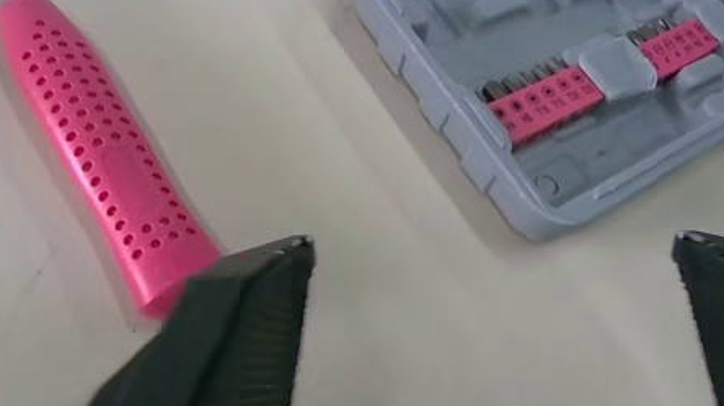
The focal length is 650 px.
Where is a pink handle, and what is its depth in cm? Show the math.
Pixel: (157, 238)
Edges: (67, 167), (140, 128)
Size in pixels = √((140 − 67)² + (167 − 128)²) = 83 px
Actual size ≈ 2.0 cm
Depth = focal length × actual size ÷ size in pixels = 650 × 2.0 ÷ 83 = 15.7 cm
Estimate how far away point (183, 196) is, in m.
0.18
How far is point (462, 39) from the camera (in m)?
0.23
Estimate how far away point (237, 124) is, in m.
0.20
